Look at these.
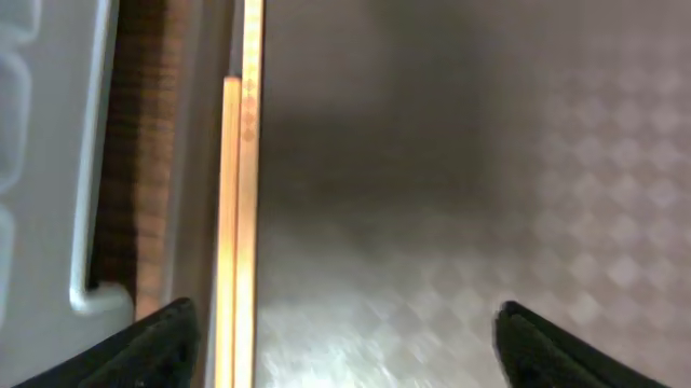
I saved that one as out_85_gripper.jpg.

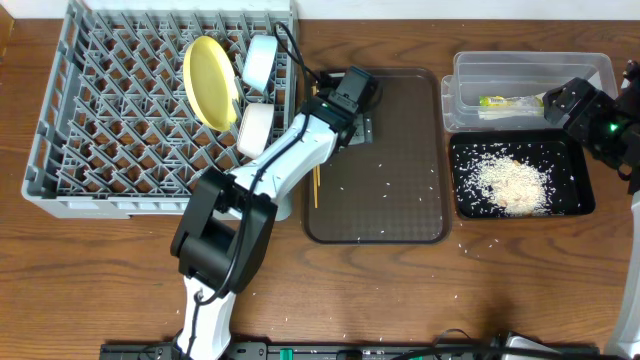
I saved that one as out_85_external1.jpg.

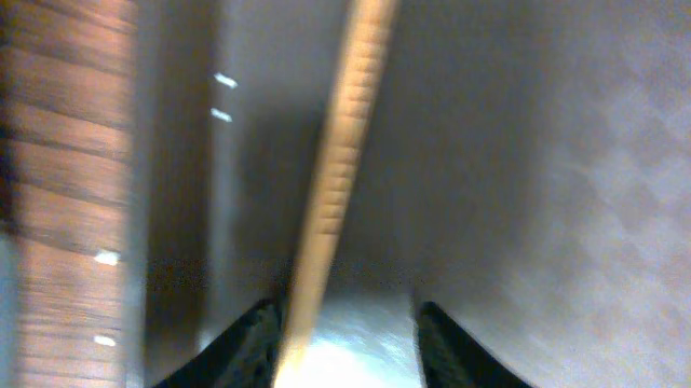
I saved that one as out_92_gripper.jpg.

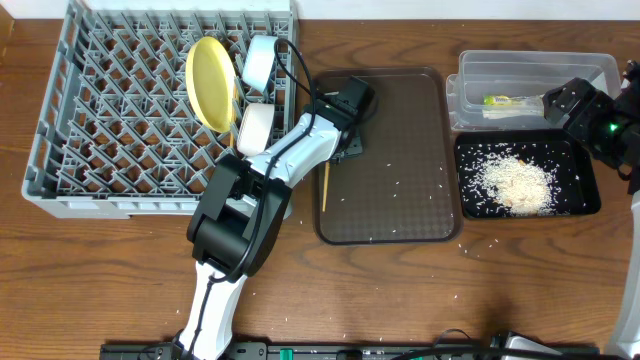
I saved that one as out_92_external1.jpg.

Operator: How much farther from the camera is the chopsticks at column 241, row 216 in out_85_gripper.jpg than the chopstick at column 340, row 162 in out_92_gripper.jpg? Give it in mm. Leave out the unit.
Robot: 56
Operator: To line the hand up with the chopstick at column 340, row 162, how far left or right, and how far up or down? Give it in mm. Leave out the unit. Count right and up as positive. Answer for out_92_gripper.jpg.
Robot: (-1, 39)
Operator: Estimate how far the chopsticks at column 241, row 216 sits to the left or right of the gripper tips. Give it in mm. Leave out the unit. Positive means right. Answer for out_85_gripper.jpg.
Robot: -45
